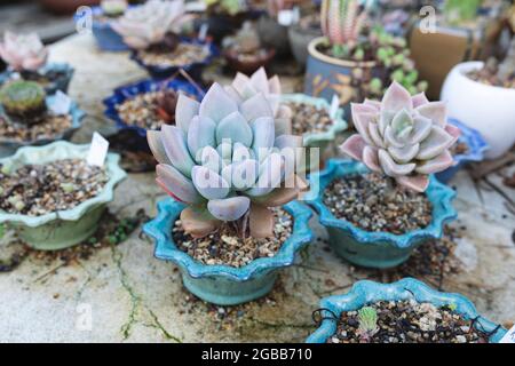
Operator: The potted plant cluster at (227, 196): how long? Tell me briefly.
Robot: 14.1 centimeters, roughly.
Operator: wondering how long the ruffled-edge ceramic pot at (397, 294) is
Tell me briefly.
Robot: About 11.7 centimeters.
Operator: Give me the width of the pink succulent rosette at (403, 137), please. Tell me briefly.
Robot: Maybe 7.2 centimeters.
